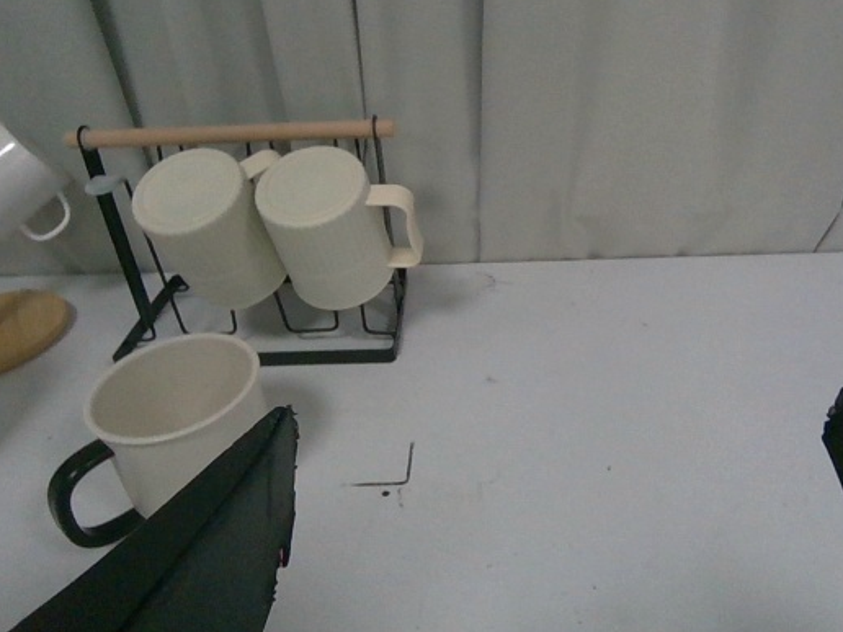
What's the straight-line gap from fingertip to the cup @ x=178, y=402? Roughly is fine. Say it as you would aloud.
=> Thirty-nine centimetres.
